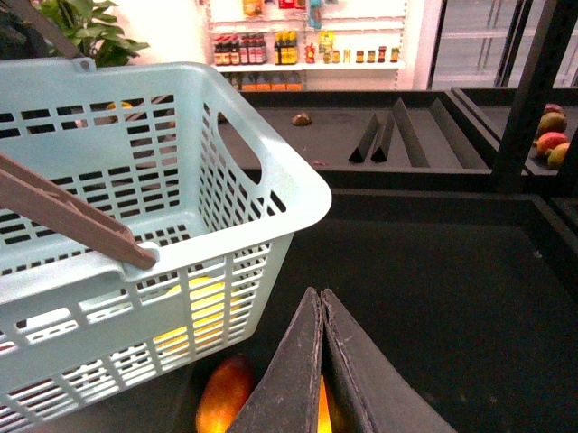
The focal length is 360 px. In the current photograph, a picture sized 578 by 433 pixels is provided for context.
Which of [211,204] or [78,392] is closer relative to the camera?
[78,392]

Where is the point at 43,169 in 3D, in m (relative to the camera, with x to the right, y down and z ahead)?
(-0.251, -0.053, 0.364)

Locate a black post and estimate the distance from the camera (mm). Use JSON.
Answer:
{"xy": [533, 90], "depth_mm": 680}

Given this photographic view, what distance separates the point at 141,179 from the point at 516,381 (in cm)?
56.4

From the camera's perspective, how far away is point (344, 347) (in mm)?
75

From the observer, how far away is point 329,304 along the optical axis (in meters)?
0.089

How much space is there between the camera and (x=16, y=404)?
8.72 inches

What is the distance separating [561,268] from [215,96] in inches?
26.49

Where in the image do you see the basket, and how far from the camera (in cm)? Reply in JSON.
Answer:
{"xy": [181, 226], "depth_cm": 46.3}

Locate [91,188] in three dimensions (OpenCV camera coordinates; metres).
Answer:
(-0.224, -0.036, 0.405)

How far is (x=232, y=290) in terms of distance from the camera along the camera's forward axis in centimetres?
26.3

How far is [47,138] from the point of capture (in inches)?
13.85

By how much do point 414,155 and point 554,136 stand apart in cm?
39.5

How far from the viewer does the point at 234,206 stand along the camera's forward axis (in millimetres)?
346

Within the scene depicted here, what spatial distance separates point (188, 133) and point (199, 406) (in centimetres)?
33.9

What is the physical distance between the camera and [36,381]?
8.41 inches

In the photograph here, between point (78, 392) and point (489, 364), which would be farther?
point (489, 364)

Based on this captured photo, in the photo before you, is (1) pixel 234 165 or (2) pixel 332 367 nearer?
(2) pixel 332 367

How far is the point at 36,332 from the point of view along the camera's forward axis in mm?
192
